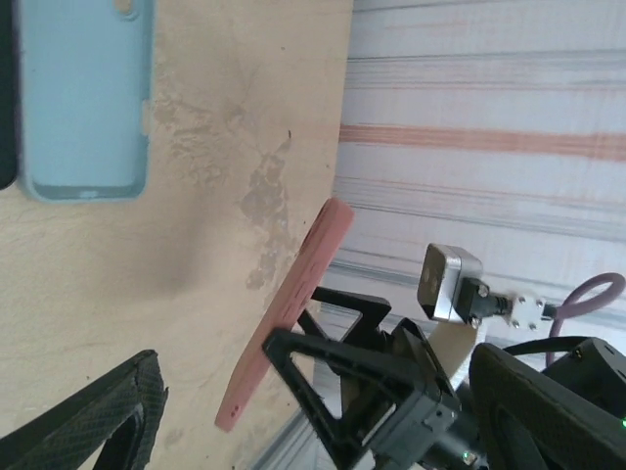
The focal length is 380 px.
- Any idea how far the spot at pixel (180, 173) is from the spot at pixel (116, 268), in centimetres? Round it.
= 8
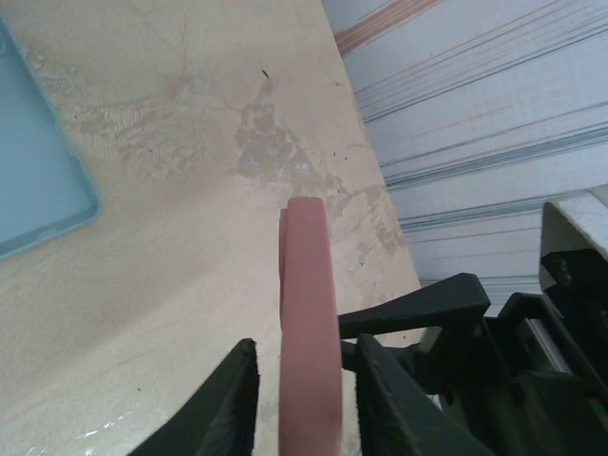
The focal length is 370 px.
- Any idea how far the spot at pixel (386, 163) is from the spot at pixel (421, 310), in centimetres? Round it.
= 47
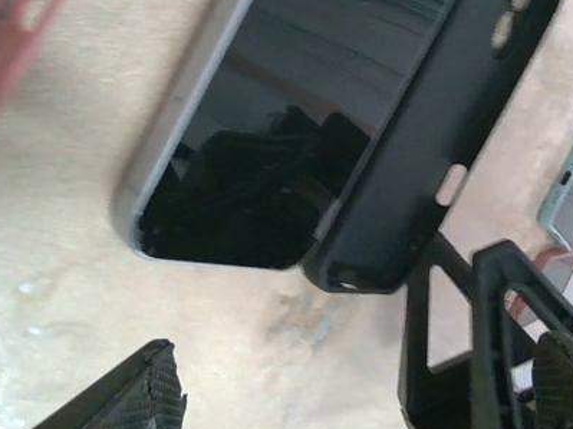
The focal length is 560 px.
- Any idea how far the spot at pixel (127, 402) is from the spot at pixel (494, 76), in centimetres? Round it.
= 20
